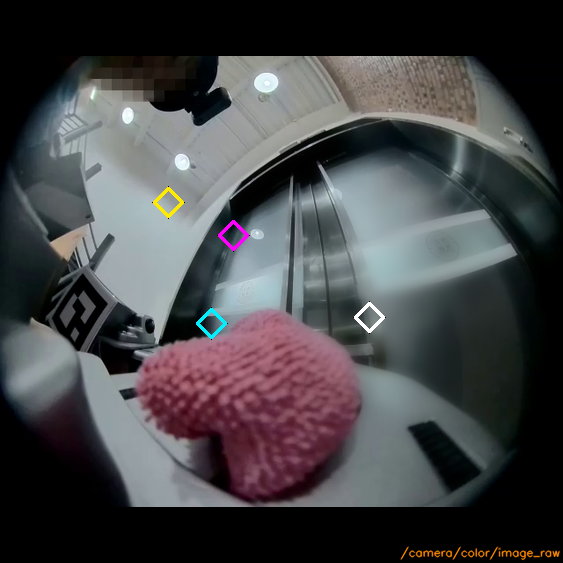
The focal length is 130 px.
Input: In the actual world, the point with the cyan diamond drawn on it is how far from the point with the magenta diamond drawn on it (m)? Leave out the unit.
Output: 0.87
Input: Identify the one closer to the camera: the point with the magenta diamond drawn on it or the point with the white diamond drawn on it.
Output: point with the white diamond drawn on it
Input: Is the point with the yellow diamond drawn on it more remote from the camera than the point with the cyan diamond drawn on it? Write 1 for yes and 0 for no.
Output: 1
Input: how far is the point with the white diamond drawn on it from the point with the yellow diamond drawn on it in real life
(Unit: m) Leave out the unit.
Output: 5.45
